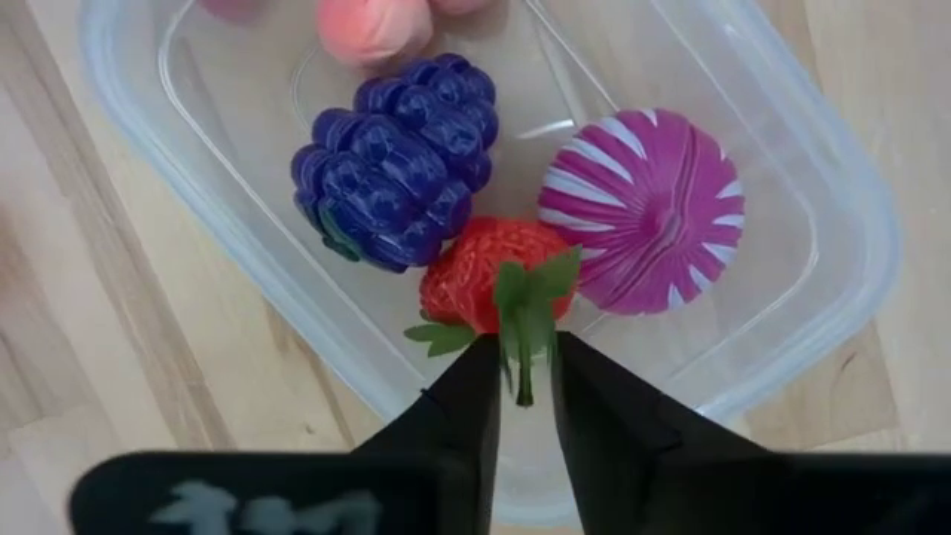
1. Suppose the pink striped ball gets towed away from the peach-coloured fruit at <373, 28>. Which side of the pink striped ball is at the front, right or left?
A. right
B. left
A. right
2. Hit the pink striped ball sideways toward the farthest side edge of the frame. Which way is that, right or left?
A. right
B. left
B. left
